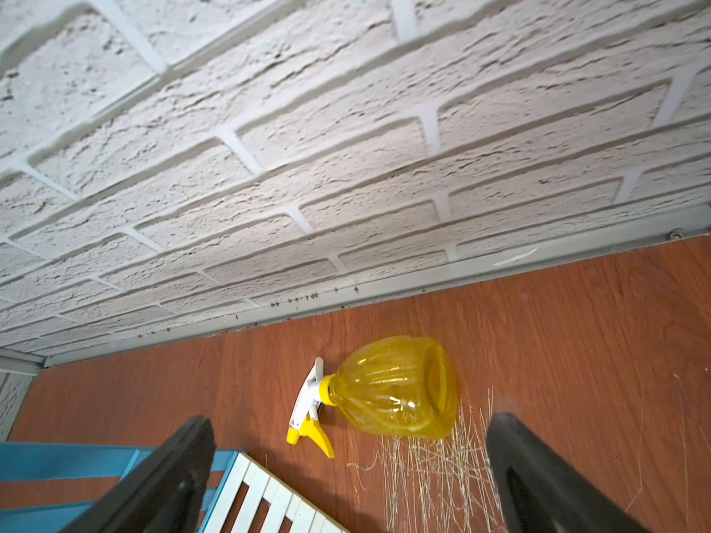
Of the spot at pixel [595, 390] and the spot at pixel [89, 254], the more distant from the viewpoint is the spot at pixel [89, 254].
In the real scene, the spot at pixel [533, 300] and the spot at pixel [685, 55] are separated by 21.3 cm, point to point.
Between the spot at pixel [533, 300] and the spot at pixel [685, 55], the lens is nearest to the spot at pixel [685, 55].
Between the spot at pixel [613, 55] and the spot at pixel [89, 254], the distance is 51.3 cm.
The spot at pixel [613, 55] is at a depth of 19.1 cm.
